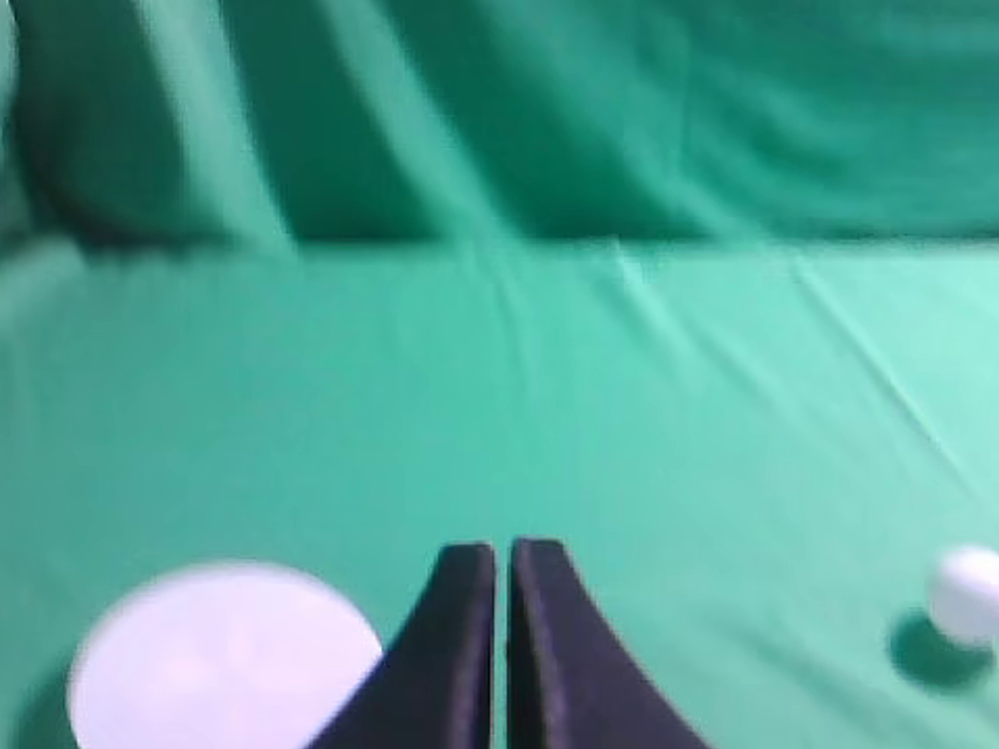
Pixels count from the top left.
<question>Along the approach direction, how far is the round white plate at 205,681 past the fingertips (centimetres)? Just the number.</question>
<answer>22.4</answer>
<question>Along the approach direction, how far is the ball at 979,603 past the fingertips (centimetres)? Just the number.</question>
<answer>25.9</answer>
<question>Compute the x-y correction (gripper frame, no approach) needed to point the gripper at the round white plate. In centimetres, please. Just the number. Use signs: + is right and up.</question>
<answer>-11.4, -19.1</answer>
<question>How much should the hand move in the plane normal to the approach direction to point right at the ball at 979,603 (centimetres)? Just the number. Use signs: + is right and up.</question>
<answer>19.7, -17.7</answer>
